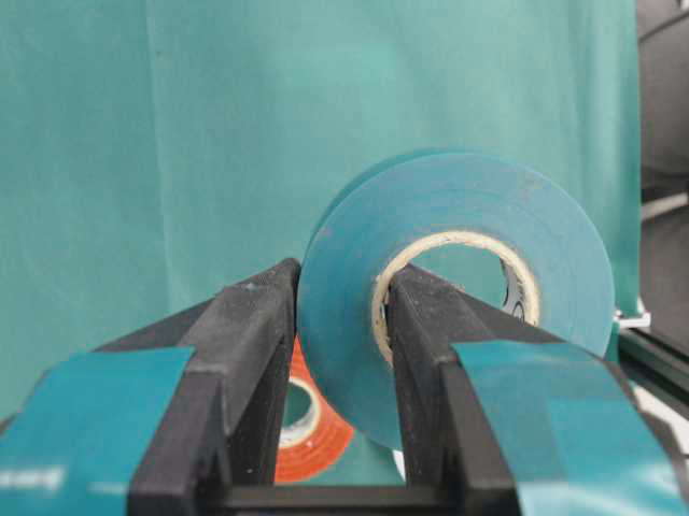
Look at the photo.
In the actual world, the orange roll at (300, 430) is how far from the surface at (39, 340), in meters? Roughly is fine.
about 0.14 meters
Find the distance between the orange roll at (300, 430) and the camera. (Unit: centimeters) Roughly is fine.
about 34 centimeters
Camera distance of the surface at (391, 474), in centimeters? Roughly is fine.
about 37 centimeters
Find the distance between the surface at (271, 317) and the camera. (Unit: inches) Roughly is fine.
about 4 inches
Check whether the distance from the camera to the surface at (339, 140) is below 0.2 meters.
no
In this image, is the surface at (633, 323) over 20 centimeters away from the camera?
yes
